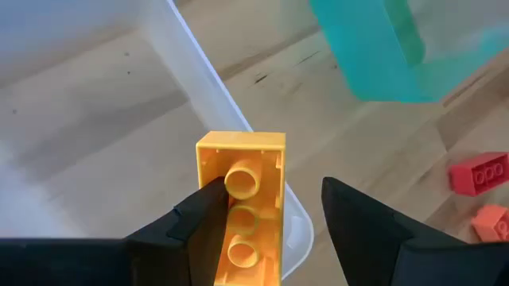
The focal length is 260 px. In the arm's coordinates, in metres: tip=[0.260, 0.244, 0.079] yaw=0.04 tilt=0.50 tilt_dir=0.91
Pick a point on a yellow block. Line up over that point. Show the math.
Yellow block: at (242, 207)
Where the gripper would land: (229, 173)
Error right in the image: about -0.020 m (measured parallel to the ground, though from here the point appears right of the landing spot)
Error up in the image: about -0.004 m
Image right, in the arm's axes = (cos(yaw), sin(yaw)) = (cos(0.04), sin(0.04)) = (0.999, 0.040)
Image up, in the arm's axes = (-sin(yaw), cos(yaw)) = (-0.040, 0.999)
Move = error right * image right + error up * image up = -0.020 * (0.999, 0.040) + (-0.004) * (-0.040, 0.999) = (-0.020, -0.005) m
Goal = tip + move = (0.260, 0.244) + (-0.020, -0.005) = (0.240, 0.239) m
Distance to move = sqrt((-0.020)^2 + (-0.005)^2) = 0.021 m
Lined up before the move (within 0.02 m)? 0.021 >= 0.02, so no
